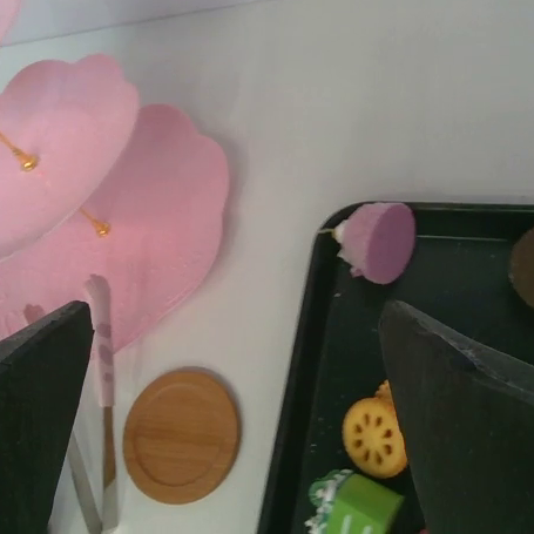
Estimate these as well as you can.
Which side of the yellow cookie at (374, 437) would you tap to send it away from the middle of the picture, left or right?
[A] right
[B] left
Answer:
B
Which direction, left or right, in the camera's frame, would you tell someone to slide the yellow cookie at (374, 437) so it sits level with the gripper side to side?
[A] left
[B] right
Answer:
A
